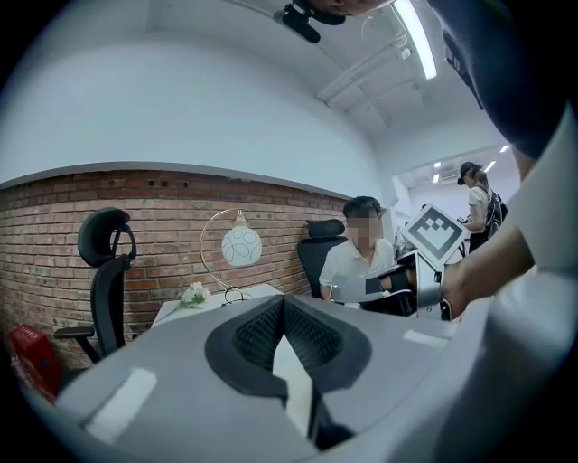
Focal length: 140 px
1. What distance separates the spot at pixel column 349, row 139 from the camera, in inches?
Depth: 67.4 in.
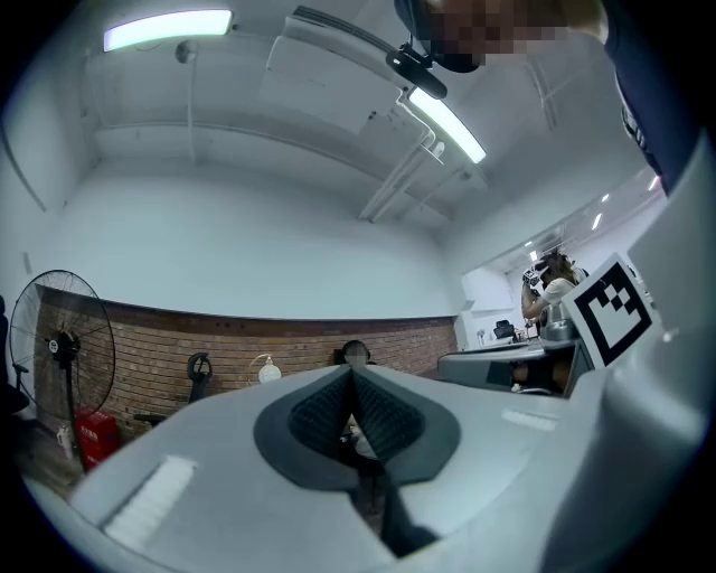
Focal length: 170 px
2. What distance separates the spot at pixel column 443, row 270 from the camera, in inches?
Depth: 115.7 in.
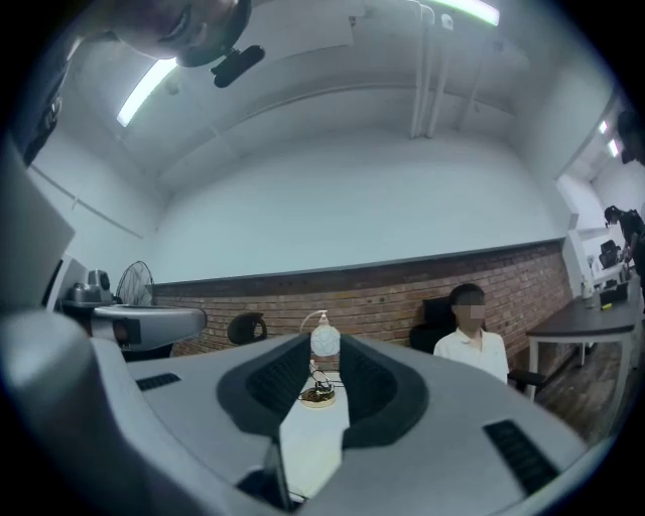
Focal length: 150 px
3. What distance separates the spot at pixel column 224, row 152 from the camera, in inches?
Depth: 64.1 in.
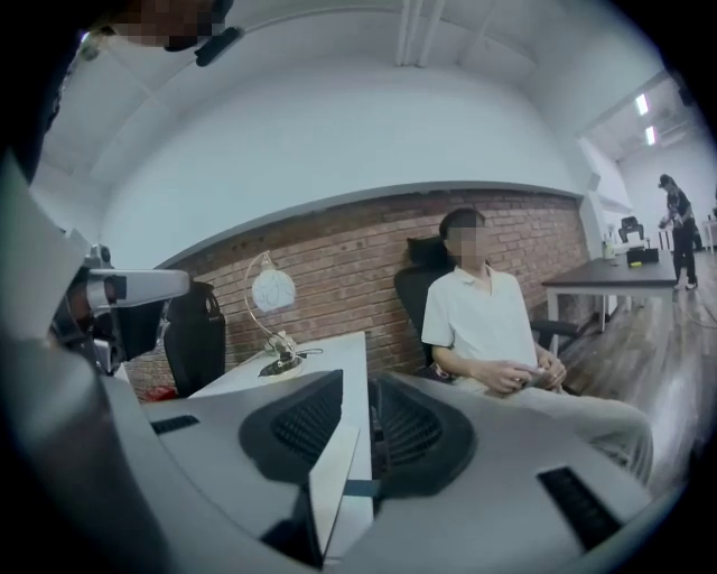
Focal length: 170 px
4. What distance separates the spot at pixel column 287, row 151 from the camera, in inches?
Depth: 29.1 in.
